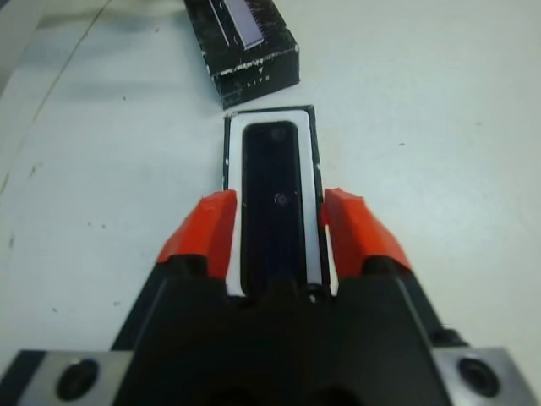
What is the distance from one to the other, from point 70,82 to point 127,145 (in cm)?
8.0

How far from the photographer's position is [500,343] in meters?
0.121

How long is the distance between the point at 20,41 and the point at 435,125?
0.361 m

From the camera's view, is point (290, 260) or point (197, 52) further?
point (197, 52)

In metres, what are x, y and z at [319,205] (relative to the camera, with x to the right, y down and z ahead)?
(0.020, -0.007, 0.124)

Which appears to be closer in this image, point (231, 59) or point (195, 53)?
point (231, 59)

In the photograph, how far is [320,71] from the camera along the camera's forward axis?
178 mm

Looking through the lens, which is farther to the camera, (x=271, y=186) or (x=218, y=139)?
(x=218, y=139)

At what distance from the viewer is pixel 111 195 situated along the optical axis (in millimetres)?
155

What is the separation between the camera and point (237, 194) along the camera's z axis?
0.417 feet

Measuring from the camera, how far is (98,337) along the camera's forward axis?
0.130m

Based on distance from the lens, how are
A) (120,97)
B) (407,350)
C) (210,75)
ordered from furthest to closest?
1. (120,97)
2. (210,75)
3. (407,350)

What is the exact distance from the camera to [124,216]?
0.150 metres

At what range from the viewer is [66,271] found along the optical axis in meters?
0.141

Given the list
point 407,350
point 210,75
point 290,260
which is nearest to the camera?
point 407,350

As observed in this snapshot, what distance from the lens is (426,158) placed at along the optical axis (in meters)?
0.153

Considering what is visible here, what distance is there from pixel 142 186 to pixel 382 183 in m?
0.146

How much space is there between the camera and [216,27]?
157 mm

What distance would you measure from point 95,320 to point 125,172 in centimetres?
8.8

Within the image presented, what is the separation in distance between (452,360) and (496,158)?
0.512 feet

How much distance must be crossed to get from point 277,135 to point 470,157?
118mm

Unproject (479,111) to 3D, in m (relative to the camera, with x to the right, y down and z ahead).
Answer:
(0.131, -0.070, 0.162)

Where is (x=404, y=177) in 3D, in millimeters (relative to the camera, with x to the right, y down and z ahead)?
(75, -25, 150)
